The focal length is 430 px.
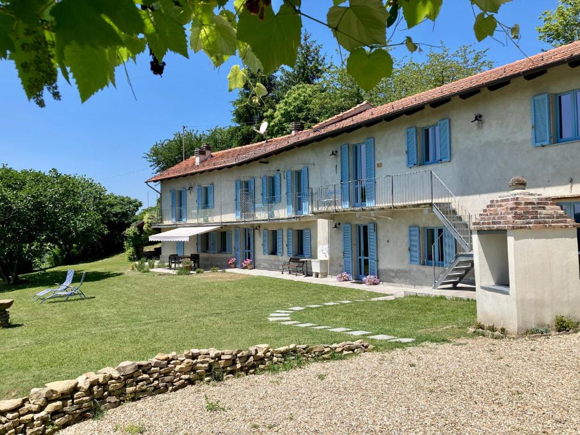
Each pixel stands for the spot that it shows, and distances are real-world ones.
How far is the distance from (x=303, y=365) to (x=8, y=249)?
64.1ft

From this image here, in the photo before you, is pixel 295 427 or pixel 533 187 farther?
pixel 533 187

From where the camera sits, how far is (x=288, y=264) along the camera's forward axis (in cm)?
2258

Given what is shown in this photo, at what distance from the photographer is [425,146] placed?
1562 cm

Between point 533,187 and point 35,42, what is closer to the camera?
point 35,42

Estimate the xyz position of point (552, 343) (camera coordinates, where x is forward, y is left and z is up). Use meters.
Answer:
(6.99, -4.26, -2.04)

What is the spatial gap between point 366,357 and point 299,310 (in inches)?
203

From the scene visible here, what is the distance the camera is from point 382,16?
1.29m

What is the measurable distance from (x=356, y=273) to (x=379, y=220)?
2745mm

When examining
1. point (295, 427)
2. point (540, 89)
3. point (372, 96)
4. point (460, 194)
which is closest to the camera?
point (295, 427)

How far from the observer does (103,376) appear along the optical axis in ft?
18.0

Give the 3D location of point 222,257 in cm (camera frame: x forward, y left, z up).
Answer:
(2817, 438, -261)

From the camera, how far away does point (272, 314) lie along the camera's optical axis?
11.4 m

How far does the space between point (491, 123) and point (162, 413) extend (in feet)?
40.4

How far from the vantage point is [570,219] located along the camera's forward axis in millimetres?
8109

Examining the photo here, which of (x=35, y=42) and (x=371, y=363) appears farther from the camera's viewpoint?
(x=371, y=363)

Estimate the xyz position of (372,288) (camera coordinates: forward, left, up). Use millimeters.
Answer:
(16047, -3087, -2644)

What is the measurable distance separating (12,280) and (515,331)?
23634 millimetres

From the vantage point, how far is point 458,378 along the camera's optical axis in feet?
18.4

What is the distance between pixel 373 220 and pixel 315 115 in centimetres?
1866

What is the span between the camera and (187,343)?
826 cm

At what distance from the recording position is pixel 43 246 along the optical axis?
22719 mm

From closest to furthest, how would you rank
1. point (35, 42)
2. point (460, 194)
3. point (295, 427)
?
point (35, 42), point (295, 427), point (460, 194)
